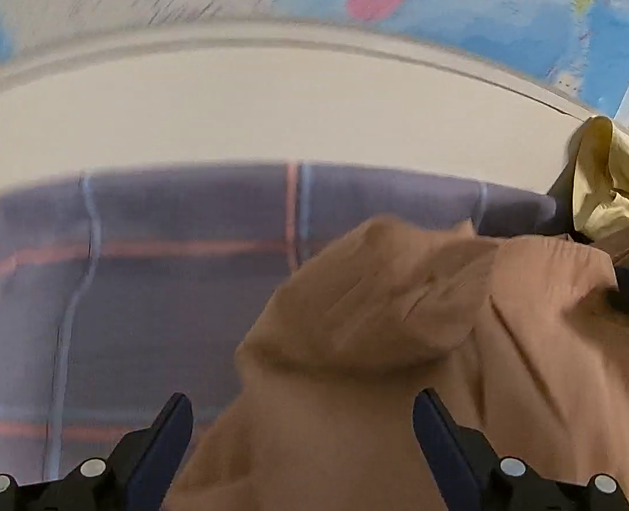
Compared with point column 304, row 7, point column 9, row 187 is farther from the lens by 3 centimeters.
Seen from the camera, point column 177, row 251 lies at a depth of 24 centimeters.
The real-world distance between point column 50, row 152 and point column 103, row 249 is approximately 9 centimeters.
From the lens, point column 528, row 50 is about 20 centimeters away.
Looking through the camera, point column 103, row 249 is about 24 centimeters away.
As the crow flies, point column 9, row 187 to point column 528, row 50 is 42 centimeters.
